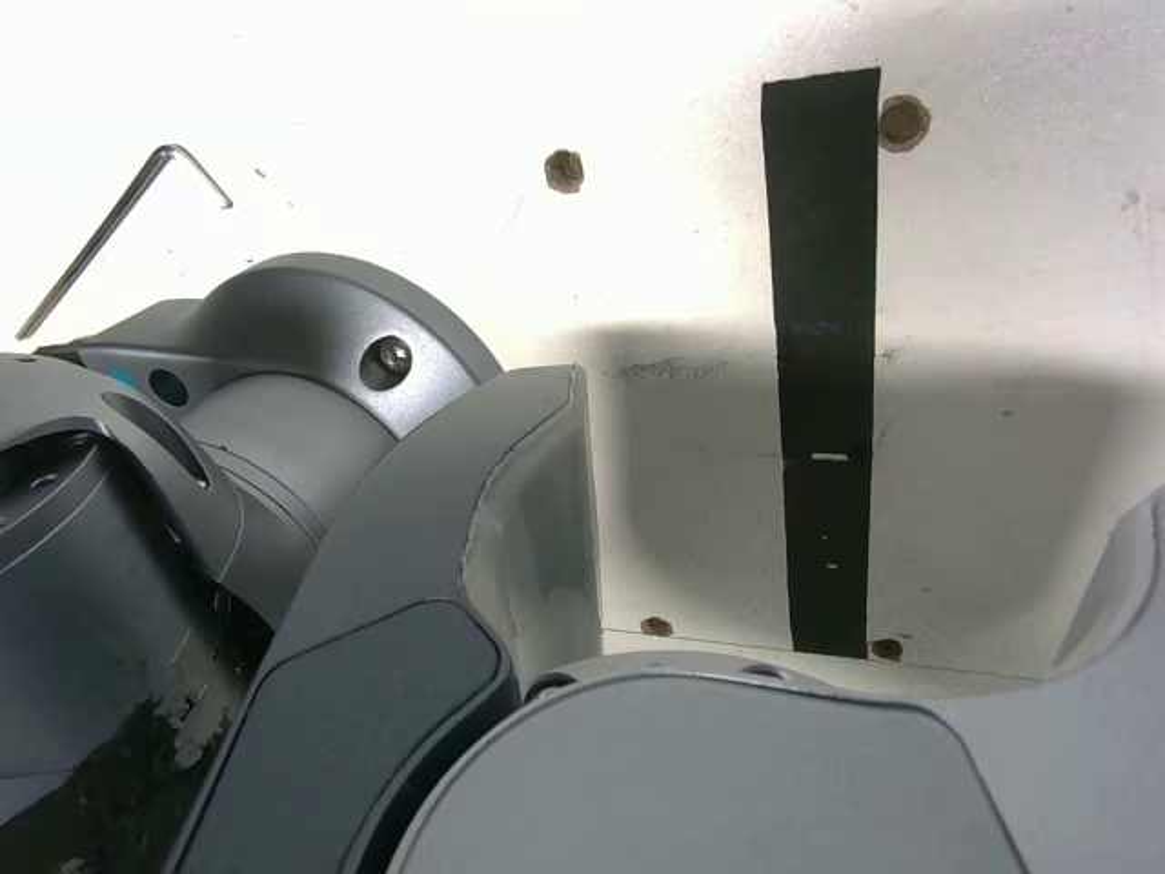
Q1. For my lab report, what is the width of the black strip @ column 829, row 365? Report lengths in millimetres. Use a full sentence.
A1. The width of the black strip @ column 829, row 365 is 20 millimetres.

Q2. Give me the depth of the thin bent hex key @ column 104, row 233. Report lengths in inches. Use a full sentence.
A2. Along the camera's viewing axis, the thin bent hex key @ column 104, row 233 is 7.7 inches out.

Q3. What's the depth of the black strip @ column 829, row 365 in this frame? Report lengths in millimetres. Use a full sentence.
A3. The black strip @ column 829, row 365 appears at a camera distance of 153 millimetres.

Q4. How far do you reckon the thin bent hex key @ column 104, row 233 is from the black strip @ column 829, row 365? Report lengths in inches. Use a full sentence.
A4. The segment joining the thin bent hex key @ column 104, row 233 and the black strip @ column 829, row 365 has a length of 7.6 inches.

